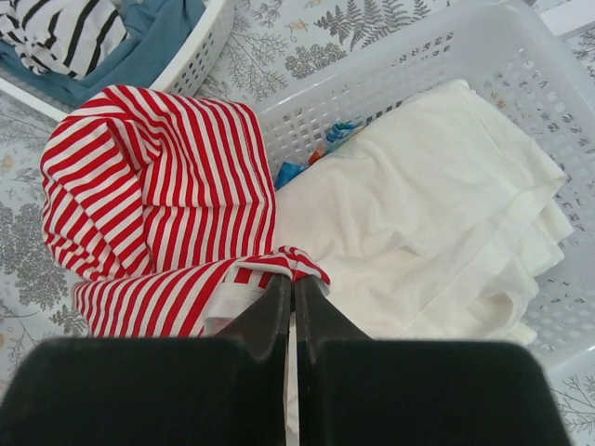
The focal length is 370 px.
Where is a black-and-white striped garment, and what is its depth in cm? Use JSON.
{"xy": [59, 36], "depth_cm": 31.0}
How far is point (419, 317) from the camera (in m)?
0.290
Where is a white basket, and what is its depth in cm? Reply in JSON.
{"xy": [182, 76], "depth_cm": 33.7}
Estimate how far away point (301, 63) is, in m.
0.392
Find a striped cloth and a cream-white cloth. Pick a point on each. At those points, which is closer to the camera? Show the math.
Striped cloth: at (160, 204), depth ~ 22.7 cm
Cream-white cloth: at (430, 220), depth ~ 30.6 cm
Depths: 22.7 < 30.6
Closer: striped cloth
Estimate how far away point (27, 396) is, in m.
0.031
